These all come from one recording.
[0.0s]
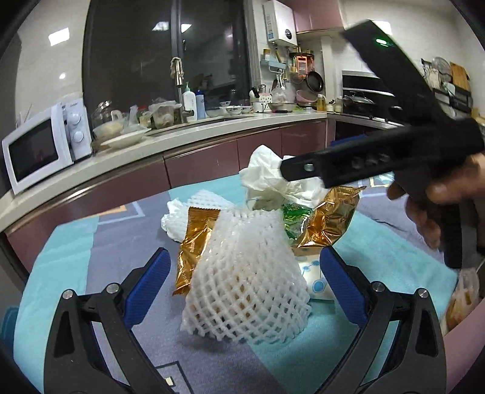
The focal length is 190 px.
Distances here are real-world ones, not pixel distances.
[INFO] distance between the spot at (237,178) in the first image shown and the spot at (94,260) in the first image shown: 28.8 cm.
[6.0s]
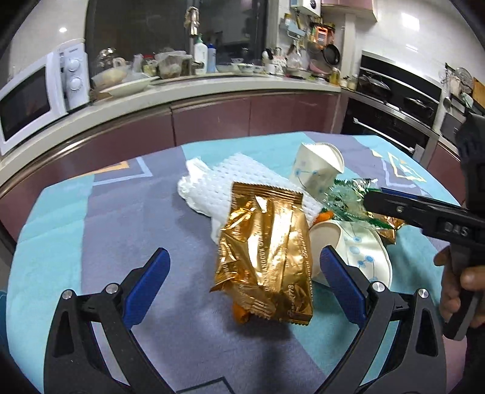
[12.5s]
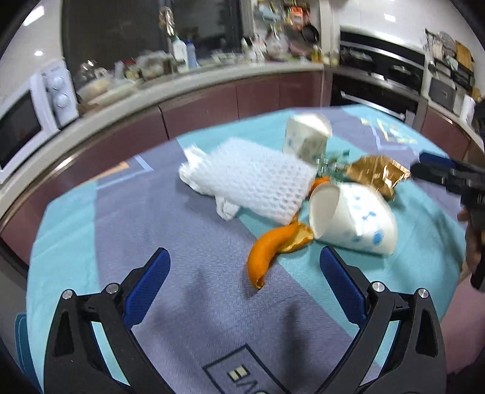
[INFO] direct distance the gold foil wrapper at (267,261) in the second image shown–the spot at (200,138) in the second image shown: 60.6 cm.
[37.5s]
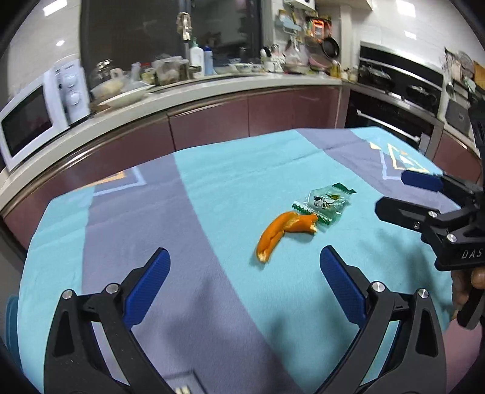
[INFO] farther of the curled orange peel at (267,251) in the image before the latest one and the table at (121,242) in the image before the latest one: The table.
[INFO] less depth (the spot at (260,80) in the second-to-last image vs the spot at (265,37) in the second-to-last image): The spot at (260,80) in the second-to-last image.
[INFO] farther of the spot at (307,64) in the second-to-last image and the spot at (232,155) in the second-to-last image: The spot at (307,64) in the second-to-last image.
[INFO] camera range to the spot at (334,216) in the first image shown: 16.3 cm.
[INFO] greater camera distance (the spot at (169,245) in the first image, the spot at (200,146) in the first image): The spot at (200,146) in the first image.
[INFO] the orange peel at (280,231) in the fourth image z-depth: 19.4 cm.
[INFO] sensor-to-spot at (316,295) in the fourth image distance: 14.5 cm.
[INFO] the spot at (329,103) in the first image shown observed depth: 162.0 cm.
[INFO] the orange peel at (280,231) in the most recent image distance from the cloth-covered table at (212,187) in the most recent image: 11.8 cm.
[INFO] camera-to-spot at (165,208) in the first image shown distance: 28.3 cm.
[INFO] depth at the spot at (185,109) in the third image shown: 55.4 cm.
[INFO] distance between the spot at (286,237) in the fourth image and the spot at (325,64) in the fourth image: 206.6 cm.
